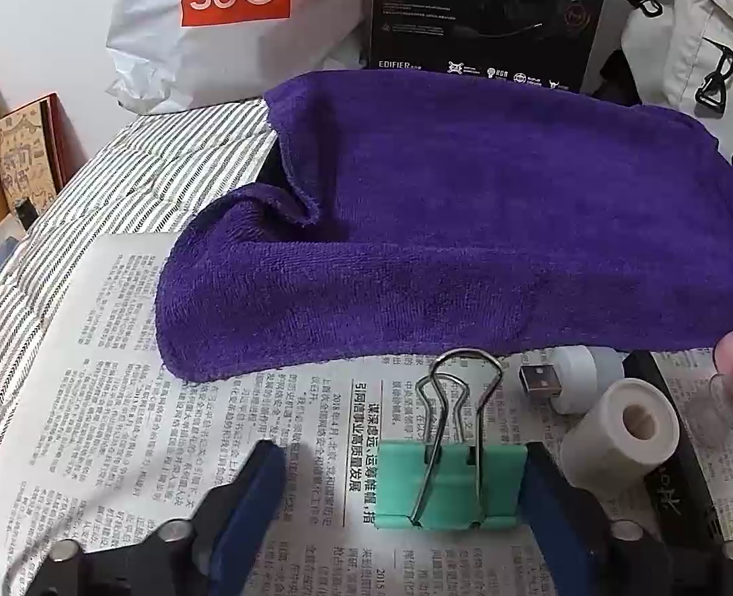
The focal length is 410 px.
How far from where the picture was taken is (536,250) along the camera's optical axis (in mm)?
179

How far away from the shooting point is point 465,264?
0.127 metres

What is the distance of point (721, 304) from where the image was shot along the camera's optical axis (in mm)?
128

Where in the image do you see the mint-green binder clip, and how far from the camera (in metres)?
[450, 487], 0.101 metres

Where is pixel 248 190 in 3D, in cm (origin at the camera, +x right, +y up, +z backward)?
(-4.4, 4.1, -14.8)

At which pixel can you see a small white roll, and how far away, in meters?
[622, 440], 0.092 meters

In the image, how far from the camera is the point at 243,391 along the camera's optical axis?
13.7 centimetres

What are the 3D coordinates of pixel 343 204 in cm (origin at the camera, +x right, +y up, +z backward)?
(-1.1, 4.6, -20.1)

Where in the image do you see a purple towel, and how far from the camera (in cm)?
(508,225), 19.1 cm

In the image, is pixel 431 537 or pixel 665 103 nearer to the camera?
pixel 431 537

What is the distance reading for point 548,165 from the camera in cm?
23.9

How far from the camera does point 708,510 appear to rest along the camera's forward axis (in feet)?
0.260

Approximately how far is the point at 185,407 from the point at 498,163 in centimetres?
21.5

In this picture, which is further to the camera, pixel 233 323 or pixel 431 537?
pixel 233 323

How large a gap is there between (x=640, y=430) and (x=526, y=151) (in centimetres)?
20.8

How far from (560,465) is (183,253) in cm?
14.8

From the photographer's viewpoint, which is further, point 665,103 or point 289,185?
point 665,103

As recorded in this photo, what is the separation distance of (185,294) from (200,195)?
4.65 inches

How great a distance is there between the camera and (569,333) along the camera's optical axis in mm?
140

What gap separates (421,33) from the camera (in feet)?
1.060
